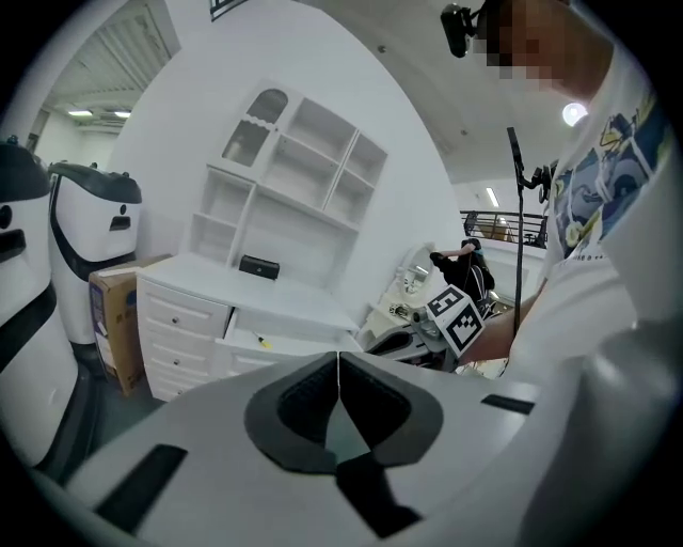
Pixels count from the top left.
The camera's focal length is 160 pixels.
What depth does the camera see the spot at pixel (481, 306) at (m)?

0.83 m

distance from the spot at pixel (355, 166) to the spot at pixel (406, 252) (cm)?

89 cm

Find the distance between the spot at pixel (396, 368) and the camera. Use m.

0.08 m

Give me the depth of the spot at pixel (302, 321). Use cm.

64 cm

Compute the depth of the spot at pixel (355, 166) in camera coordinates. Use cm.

106 cm

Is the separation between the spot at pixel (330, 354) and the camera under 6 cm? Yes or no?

no

